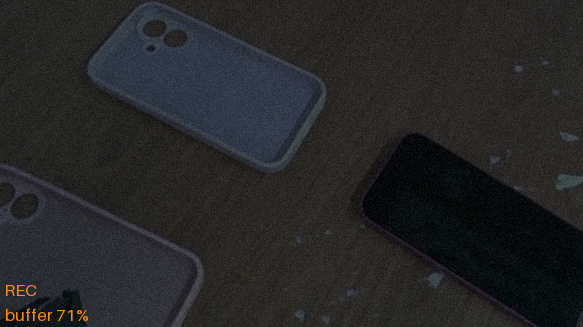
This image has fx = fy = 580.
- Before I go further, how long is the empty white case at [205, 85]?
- Roughly 15.5 cm.
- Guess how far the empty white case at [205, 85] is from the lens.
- Roughly 38.9 cm.
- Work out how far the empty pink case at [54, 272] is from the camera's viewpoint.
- Roughly 32.1 cm.
